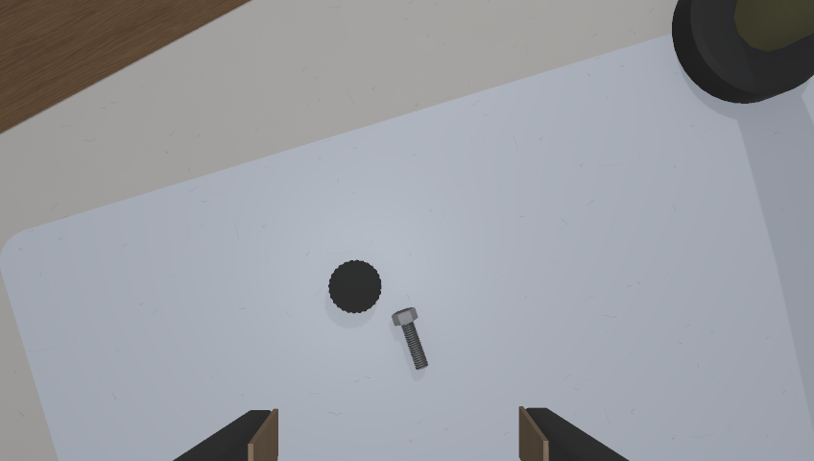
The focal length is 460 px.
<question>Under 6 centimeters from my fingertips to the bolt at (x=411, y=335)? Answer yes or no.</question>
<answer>No</answer>
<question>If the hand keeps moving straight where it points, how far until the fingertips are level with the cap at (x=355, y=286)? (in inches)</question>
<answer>Around 4.7 inches forward.</answer>
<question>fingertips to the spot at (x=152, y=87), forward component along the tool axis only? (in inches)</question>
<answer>Looks like 5.1 inches.</answer>
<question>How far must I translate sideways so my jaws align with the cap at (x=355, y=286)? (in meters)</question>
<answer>From here, 0.024 meters to the left.</answer>
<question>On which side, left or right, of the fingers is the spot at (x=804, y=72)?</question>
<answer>It's right for the spot at (x=804, y=72).</answer>
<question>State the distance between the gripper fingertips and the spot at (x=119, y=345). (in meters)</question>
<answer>0.199 meters.</answer>
